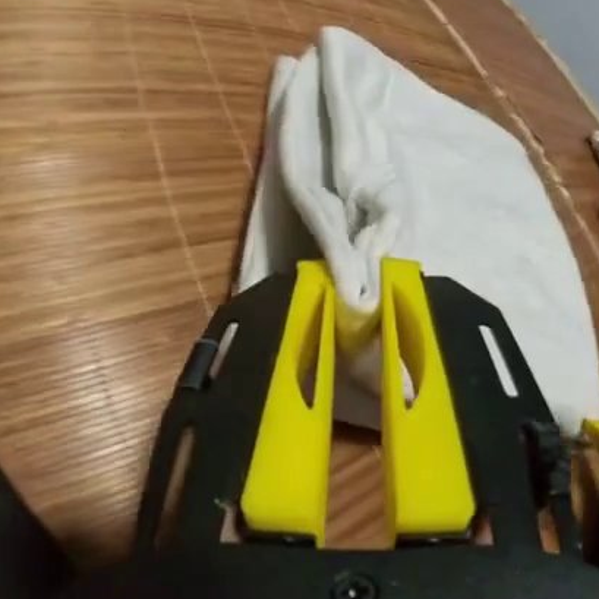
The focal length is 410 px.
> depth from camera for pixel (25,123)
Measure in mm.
I'd say 224 millimeters.
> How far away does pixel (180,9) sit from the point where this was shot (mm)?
328 millimeters, roughly.
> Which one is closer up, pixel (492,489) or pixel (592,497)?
That's pixel (492,489).
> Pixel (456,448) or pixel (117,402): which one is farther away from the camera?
Pixel (117,402) is farther.
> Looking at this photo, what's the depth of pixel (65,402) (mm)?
Somewhere near 189 millimeters.
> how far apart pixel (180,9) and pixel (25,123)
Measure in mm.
It's about 201 millimeters.
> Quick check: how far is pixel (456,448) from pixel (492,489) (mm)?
Around 10 millimeters.
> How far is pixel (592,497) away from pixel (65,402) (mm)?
It comes to 458 millimeters.
